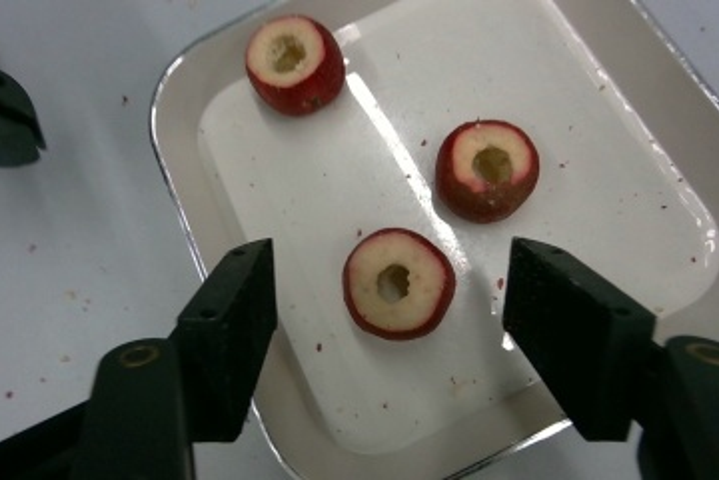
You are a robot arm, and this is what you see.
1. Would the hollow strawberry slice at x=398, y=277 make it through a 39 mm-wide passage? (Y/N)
Y.
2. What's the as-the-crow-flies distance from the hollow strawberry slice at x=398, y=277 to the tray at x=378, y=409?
41 mm.
